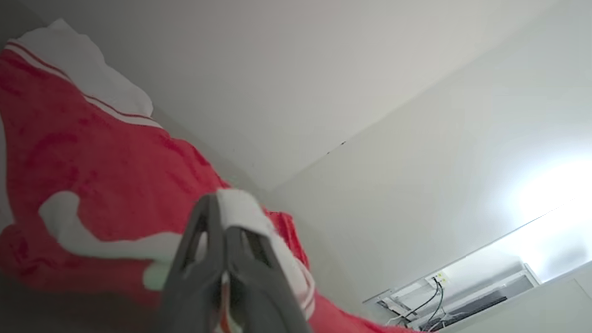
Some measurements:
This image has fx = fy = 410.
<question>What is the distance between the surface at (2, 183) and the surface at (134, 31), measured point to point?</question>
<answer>approximately 0.444 metres</answer>
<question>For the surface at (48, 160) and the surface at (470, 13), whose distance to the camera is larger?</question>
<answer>the surface at (470, 13)</answer>
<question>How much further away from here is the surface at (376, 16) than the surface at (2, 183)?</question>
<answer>approximately 0.504 metres</answer>
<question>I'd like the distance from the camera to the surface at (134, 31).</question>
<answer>approximately 0.581 metres</answer>
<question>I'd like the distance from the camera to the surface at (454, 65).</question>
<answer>approximately 0.857 metres</answer>
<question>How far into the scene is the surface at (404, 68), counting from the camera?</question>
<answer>approximately 0.816 metres</answer>
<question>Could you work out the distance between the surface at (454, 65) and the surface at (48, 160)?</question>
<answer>approximately 0.795 metres</answer>
